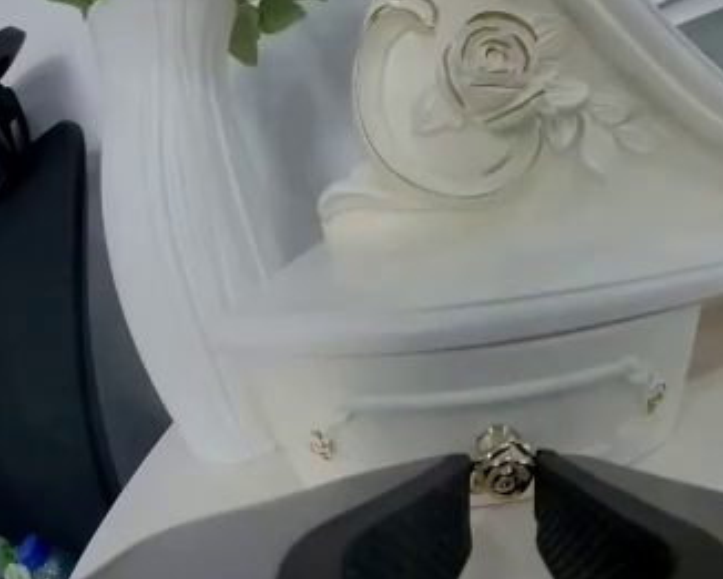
Question: How much distance separates the camera from the spot at pixel (x=431, y=138)?
Answer: The camera is 0.191 metres from the spot at pixel (x=431, y=138).

Question: Give the 3D distance separating the spot at pixel (x=391, y=240) and the spot at pixel (x=493, y=125).
Answer: That's roughly 0.096 metres.

Question: Can you see a small metal knob?
Answer: yes

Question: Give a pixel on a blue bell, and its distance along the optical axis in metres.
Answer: The camera can't see the blue bell from here.

